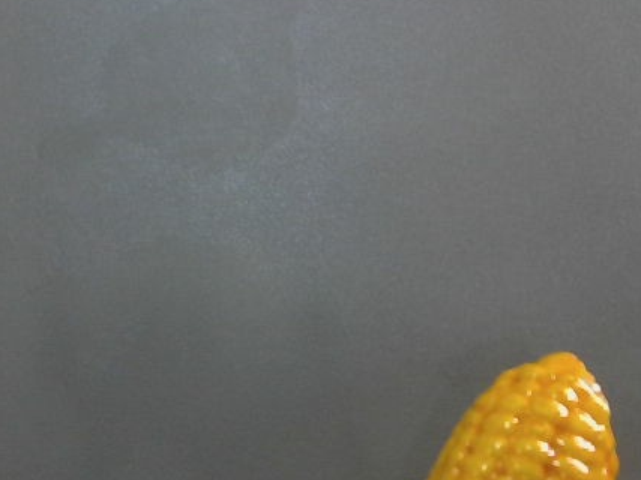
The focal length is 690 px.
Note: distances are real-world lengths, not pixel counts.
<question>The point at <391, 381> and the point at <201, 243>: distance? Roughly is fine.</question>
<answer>about 7 centimetres</answer>
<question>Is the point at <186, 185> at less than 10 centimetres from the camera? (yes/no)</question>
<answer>no</answer>
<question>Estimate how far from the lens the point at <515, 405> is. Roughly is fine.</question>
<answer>about 16 centimetres</answer>
